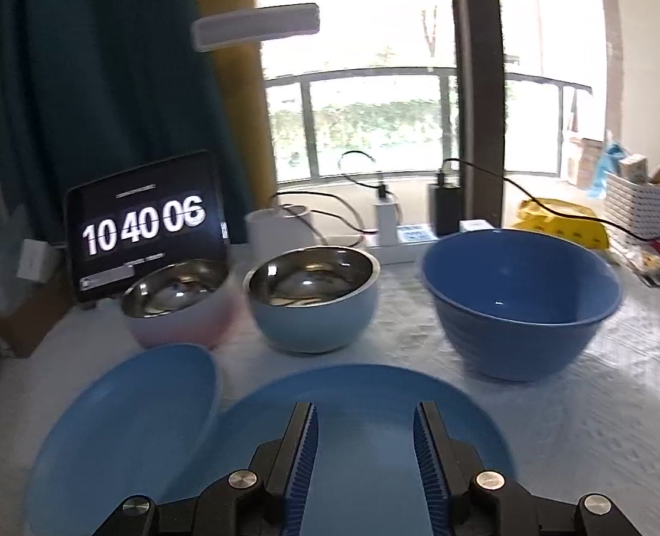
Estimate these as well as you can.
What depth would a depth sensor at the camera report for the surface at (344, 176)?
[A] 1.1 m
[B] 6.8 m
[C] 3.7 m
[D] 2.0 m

[D]

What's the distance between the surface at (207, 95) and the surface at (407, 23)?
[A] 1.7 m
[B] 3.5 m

[A]

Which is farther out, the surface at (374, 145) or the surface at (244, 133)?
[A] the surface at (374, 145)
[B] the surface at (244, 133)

[A]

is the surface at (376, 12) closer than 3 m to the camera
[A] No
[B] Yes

[B]

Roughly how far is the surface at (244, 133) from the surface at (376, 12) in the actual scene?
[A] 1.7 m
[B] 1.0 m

[A]

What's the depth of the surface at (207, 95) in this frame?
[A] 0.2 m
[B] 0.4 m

[B]

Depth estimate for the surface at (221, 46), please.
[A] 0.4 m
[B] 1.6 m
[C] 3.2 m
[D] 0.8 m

[A]

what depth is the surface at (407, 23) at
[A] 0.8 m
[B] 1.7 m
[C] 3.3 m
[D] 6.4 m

[B]

